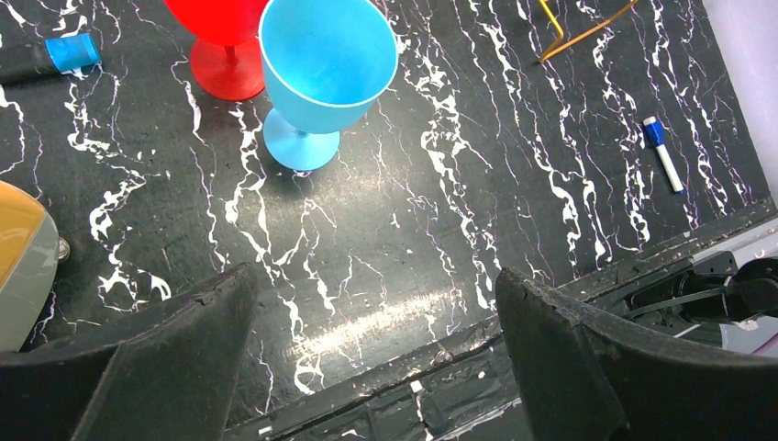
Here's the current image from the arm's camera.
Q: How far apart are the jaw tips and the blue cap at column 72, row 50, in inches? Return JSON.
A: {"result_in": 14.0}
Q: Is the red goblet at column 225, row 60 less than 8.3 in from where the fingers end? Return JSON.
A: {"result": false}
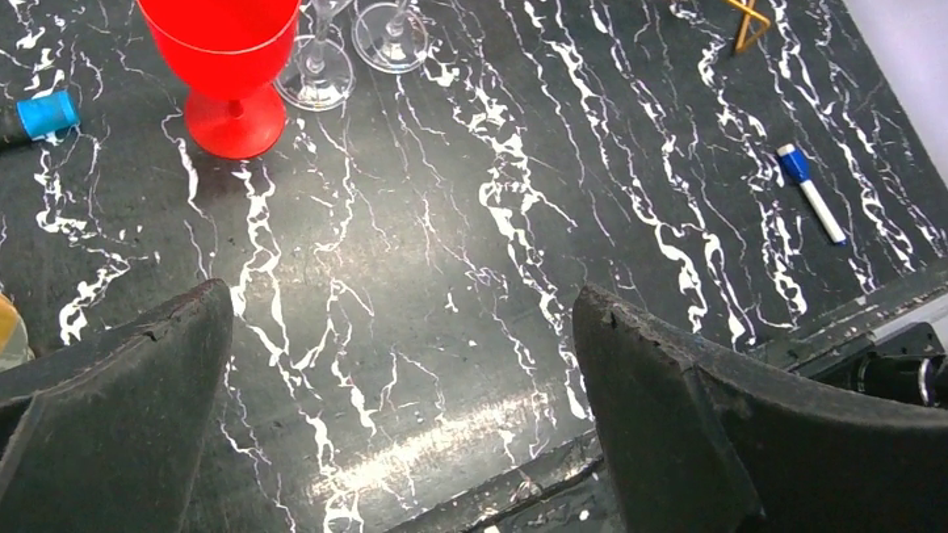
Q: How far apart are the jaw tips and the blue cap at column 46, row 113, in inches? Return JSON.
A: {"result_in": 14.1}
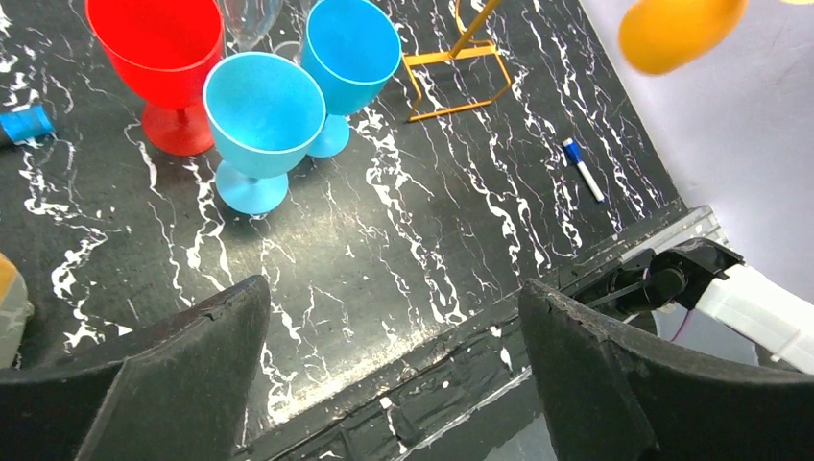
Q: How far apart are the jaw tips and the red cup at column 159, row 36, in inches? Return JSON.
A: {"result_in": 12.7}
